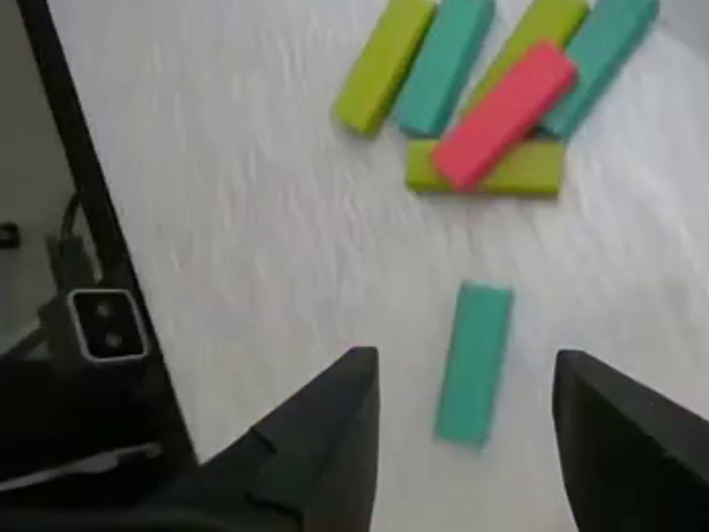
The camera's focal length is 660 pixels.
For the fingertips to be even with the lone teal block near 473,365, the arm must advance 18.5 centimeters.
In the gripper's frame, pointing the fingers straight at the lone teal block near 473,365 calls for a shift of 2.1 centimeters right and 10.0 centimeters down.
